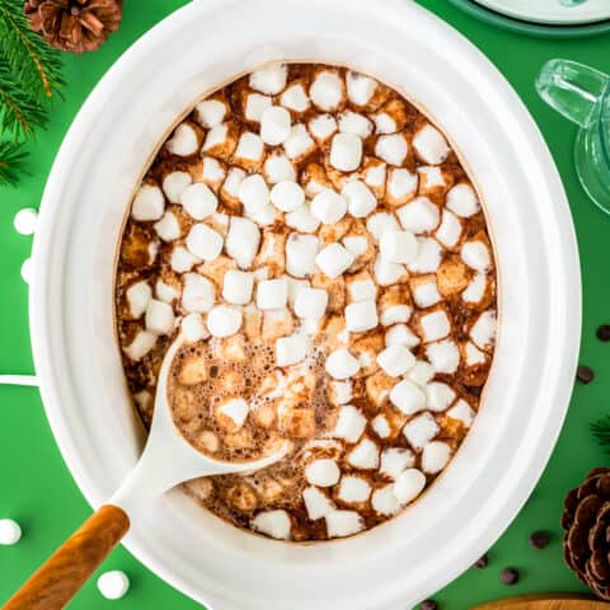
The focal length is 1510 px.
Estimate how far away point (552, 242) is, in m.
0.506
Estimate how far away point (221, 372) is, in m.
0.536
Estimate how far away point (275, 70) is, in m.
0.535
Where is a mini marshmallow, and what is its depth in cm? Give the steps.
Location: (243, 242)
Opposite edges: (240, 217), (244, 268)
Size in pixels = sqrt((244 - 240)**2 + (268 - 217)**2) = 51 px
Physical size ~ 1.8 cm
Depth = focal length * physical size / size in pixels = 1510 * 1.8 / 51 = 53.3 cm
